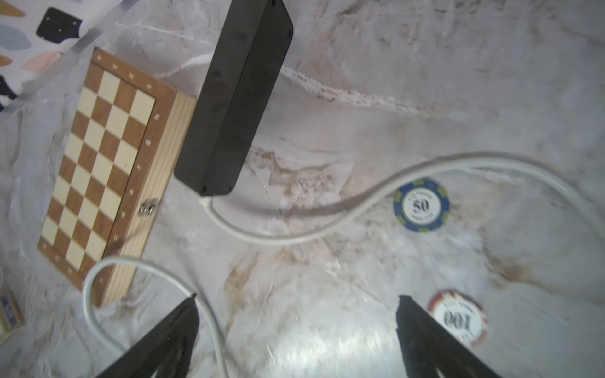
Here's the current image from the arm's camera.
jaw alignment to the white poker chip at pixel (454, 310) (millimeters; positive means right and down): 122, 66
nearest to tool tip (the wooden folding chessboard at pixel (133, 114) vs the blue poker chip at pixel (421, 201)): blue poker chip
